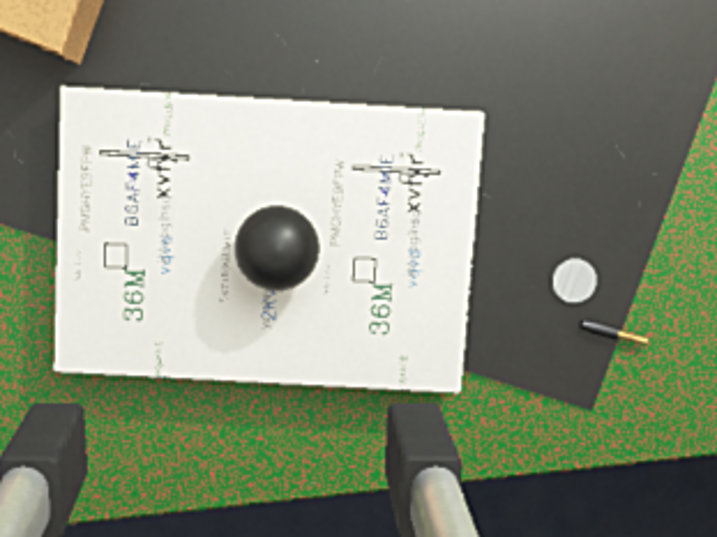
[request] Estimate the true distance between the ball at (277, 247) and the plug at (609, 330). Roughly is fine.
[reply] Somewhere around 199 millimetres.
[request] What is the true 3D distance from pixel (614, 153) to the book at (185, 213)? Roughly is fine.
[reply] approx 233 millimetres
[request] Which lies at a shorter distance from the camera: the ball at (277, 247) or the coin at (575, 280)?
[reply] The ball is in front.
[request] How far is the book at (185, 213) from where the picture was taken? Roughly is fine.
[reply] Roughly 469 millimetres from the viewpoint.
